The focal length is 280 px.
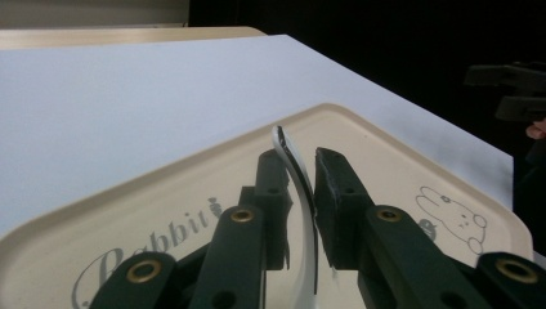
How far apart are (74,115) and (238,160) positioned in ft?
0.48

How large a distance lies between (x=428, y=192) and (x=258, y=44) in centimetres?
38.4

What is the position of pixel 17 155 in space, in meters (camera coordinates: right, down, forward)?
(-0.179, 0.000, 0.194)

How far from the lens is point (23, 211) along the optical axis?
166mm

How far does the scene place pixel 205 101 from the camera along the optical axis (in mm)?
319

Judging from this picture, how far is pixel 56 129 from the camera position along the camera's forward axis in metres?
0.22

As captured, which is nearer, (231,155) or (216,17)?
(231,155)

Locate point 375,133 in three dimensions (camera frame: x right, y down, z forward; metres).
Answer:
(0.134, -0.028, 0.367)

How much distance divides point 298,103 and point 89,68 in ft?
0.82

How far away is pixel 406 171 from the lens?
328mm

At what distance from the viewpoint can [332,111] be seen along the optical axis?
0.38m

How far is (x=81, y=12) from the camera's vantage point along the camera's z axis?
4.005 feet

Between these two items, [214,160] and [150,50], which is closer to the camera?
[214,160]

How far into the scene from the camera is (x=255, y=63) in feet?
1.47

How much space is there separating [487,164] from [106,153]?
19.43 inches

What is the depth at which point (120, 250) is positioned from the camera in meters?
0.16

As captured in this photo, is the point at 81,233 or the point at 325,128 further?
the point at 325,128
